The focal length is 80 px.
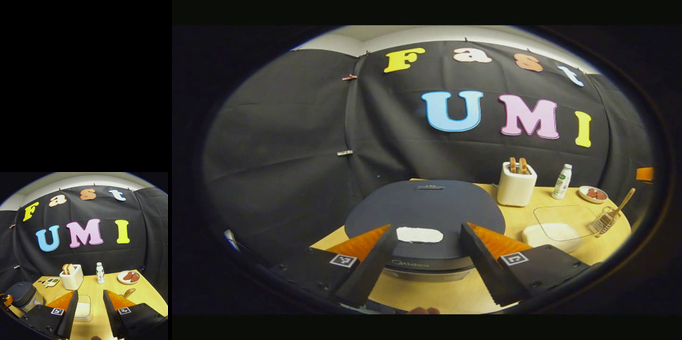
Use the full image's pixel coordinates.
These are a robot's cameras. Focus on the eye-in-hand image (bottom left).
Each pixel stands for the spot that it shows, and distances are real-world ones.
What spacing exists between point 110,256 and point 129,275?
314mm

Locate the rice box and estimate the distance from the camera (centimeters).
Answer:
(83, 309), 31.4 centimeters

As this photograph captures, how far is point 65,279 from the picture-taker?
0.511 metres

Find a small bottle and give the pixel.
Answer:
(100, 273)

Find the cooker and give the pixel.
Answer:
(23, 293)

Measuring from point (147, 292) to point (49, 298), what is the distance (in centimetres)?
70.4

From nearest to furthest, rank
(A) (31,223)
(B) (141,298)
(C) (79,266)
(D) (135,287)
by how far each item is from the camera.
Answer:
(B) (141,298) < (D) (135,287) < (C) (79,266) < (A) (31,223)

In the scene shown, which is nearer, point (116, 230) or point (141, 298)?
point (141, 298)

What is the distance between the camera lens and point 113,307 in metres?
0.072

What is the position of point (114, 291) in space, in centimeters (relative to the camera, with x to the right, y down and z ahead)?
(21.1, 27.8, 43.9)

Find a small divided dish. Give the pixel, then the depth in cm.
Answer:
(51, 282), 66.4 cm

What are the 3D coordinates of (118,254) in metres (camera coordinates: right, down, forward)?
(0.378, -0.015, 0.770)

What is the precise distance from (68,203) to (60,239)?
19.96 inches

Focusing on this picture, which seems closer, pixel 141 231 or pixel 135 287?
pixel 135 287

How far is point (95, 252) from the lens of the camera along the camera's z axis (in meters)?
0.783

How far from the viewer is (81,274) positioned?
650 millimetres

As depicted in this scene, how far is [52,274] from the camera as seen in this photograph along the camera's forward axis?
2.825 ft

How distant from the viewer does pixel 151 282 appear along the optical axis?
0.620m

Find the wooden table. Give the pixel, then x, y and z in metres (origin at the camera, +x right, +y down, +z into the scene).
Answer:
[145,296], at (0.378, 0.283, 0.279)

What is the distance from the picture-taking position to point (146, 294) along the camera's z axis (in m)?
0.284

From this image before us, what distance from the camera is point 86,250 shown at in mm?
784

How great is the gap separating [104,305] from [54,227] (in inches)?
35.61
